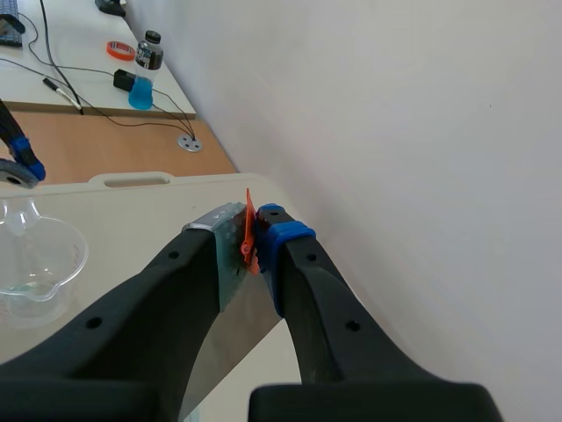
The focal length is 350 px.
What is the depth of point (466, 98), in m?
0.54
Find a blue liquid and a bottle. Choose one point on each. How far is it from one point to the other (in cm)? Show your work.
Blue liquid: at (141, 92), depth ≈ 99.9 cm
Bottle: at (149, 56), depth ≈ 91.4 cm
Offset across the image ≈ 8.9 cm
Depth offset = 99.9 - 91.4 = 8.5 cm
Straight-line distance = √(offset across the image² + depth offset²) = √(8.9² + 8.5²) = 12.3 cm
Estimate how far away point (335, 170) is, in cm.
76.2
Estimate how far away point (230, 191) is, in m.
0.62
